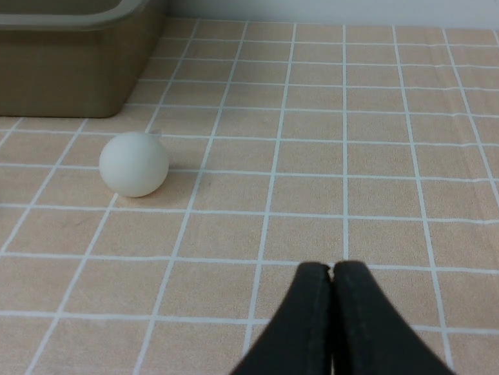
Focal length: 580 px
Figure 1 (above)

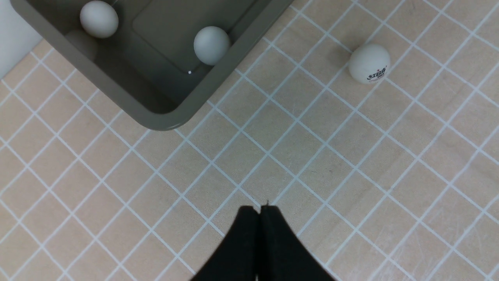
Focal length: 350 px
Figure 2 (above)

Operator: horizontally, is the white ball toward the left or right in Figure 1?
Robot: Left.
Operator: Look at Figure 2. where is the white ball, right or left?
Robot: Right.
